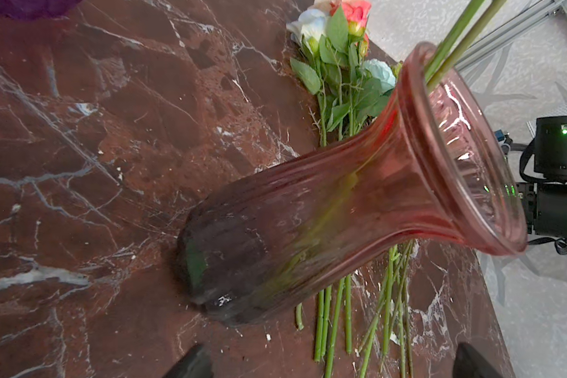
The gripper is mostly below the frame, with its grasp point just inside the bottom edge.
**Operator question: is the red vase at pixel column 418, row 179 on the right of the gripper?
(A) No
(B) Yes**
B

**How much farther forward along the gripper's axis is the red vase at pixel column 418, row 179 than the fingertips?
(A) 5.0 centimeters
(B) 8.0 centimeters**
A

